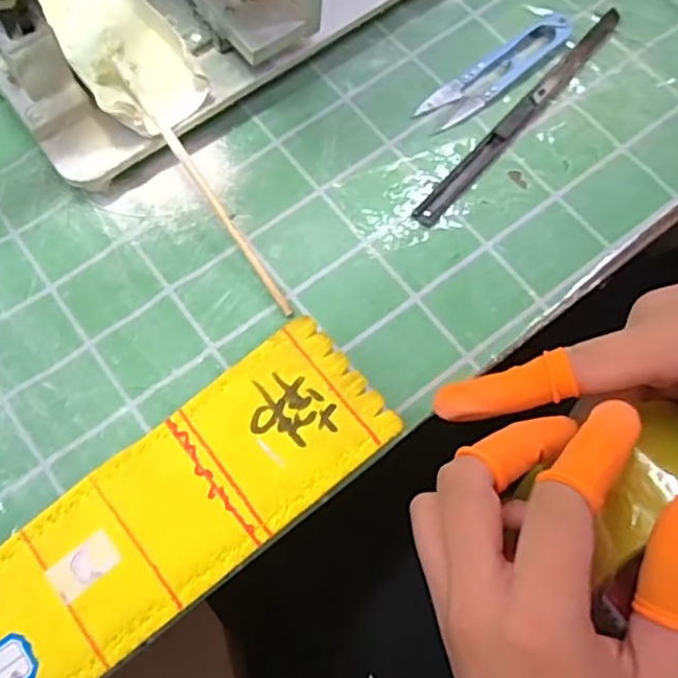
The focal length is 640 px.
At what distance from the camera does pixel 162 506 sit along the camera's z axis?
25.6 centimetres

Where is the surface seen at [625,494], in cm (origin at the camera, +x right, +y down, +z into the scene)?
(10.5, 5.8, 25.4)

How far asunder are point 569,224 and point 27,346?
28.0cm

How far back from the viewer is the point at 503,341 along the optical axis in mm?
321

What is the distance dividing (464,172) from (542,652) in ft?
0.77

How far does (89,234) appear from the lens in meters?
0.32

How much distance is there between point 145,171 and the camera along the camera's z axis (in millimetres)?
338

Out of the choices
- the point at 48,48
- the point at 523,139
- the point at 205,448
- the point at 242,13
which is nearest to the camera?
the point at 205,448

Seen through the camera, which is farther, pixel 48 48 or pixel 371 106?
pixel 371 106

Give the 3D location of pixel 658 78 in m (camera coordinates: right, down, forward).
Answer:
(0.173, -0.143, 0.383)

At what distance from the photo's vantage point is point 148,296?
1.021 ft

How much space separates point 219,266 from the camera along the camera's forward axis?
1.055ft

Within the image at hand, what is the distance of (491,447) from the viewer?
0.26 metres

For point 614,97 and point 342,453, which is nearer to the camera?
point 342,453

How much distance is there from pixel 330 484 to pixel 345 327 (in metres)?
0.08

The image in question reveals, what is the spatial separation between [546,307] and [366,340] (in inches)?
3.57

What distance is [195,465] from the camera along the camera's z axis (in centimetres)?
26.3

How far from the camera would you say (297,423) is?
275mm

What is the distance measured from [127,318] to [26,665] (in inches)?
6.19

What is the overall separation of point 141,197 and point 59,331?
8.4 cm

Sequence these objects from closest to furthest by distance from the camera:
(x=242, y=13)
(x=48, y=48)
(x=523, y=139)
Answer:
1. (x=48, y=48)
2. (x=242, y=13)
3. (x=523, y=139)

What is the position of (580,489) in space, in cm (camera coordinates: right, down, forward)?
(8.1, 5.2, 23.1)

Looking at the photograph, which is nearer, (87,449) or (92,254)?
(87,449)
